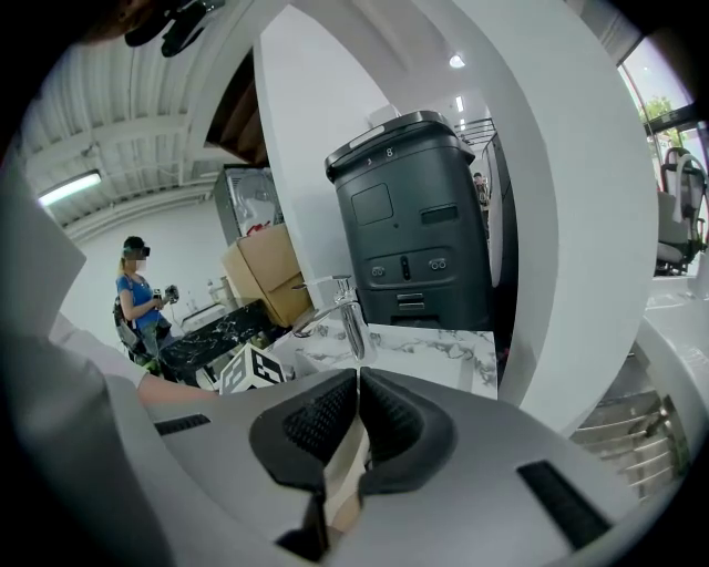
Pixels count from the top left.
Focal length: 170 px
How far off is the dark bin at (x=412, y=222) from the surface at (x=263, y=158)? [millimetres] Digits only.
2492
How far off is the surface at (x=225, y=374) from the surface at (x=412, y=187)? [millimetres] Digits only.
649
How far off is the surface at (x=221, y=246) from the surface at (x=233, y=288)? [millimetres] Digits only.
2631
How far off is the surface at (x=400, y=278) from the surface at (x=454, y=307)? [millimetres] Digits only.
229
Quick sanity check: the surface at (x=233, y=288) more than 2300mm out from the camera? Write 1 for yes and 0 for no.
0
